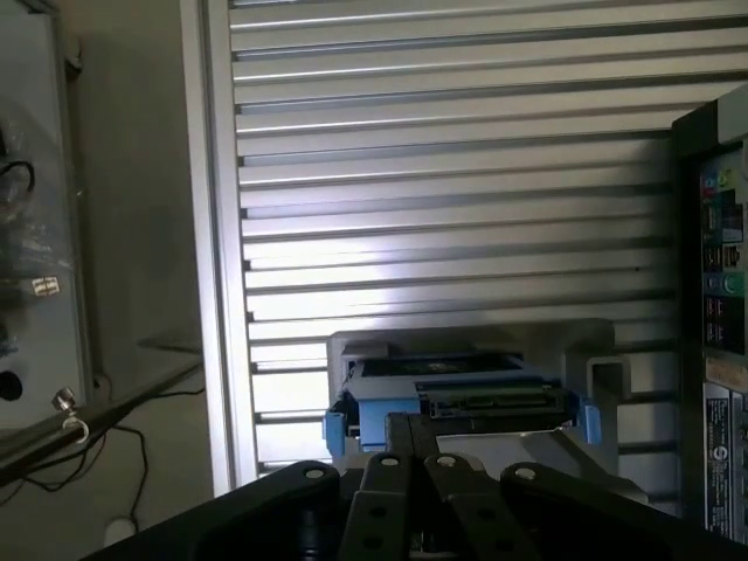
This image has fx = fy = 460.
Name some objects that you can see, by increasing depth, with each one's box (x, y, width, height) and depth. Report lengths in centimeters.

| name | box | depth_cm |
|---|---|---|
| clear plastic bag | [0, 97, 70, 180] | 103.3 |
| black cable | [23, 432, 85, 61] | 123.1 |

